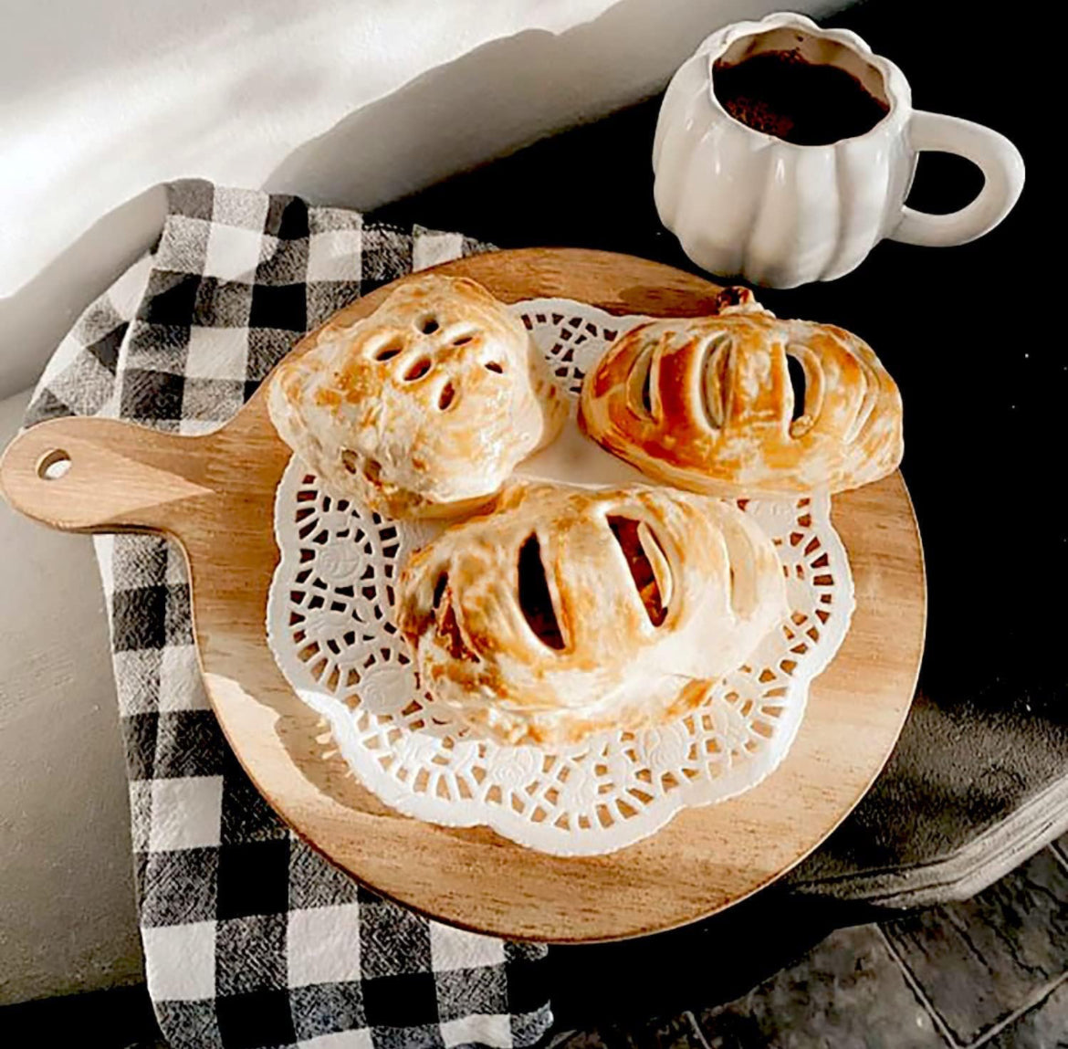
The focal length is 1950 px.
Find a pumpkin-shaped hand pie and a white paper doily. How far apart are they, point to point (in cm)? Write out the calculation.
Pumpkin-shaped hand pie: pixel (586, 607), depth: about 63.3 cm
White paper doily: pixel (536, 782), depth: about 66.8 cm
Difference in the image plane: about 6.4 cm
Depth difference = 66.8 - 63.3 = 3.5 cm
Straight-line distance = sqrt(difference in the image plane^2 + depth difference^2) = sqrt(6.4^2 + 3.5^2) = 7.3 cm
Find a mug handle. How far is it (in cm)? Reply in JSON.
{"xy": [988, 198], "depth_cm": 72.3}
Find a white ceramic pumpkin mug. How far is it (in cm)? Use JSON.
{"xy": [810, 183], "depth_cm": 71.0}
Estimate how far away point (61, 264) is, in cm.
82.9
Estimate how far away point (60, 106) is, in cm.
74.9
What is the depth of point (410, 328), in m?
0.677
